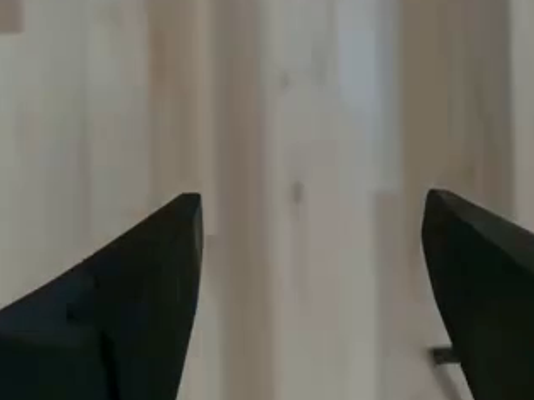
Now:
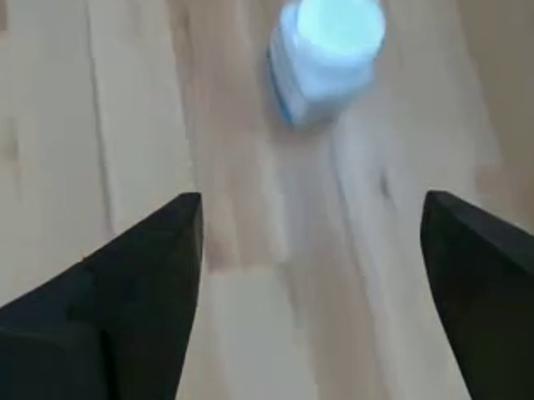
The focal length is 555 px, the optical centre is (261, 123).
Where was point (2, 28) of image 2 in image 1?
[19, 29]
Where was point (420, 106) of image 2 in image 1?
[343, 133]
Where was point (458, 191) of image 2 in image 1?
[358, 206]
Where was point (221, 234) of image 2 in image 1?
hidden
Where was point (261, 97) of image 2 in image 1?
[211, 109]
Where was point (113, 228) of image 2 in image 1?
[90, 194]
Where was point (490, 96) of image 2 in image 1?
[407, 131]
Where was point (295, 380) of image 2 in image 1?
[204, 318]
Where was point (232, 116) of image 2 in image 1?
[186, 122]
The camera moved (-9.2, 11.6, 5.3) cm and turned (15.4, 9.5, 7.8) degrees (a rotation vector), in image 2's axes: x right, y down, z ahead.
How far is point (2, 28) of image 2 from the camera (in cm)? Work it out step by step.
Same point in image 1: (19, 29)
Lens distortion: small
With the camera's turn undone = (19, 29) rotated by (-15.4, -9.5, -7.8) degrees = (-101, 221)
Disparity in y = 221 - 28 = 193 px
Pixels from centre = 221 - 123 = 98 px
Depth = (focal length * move down - pixels from centre * move ahead) / disparity = (555 * 11.6 - 98 * 5.3) / 193 = (6438 - 519.4) / 193 = 5918.6 / 193 = 30.7 cm
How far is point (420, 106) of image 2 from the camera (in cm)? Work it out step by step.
Same point in image 1: (343, 133)
Lens distortion: small
With the camera's turn undone = (343, 133) rotated by (-15.4, -9.5, -7.8) degrees = (263, 280)
Disparity in y = 280 - 106 = 174 px
Pixels from centre = 280 - 123 = 157 px
Depth = (focal length * move down - pixels from centre * move ahead) / disparity = (555 * 11.6 - 157 * 5.3) / 174 = (6438 - 832.1) / 174 = 5605.9 / 174 = 32.2 cm
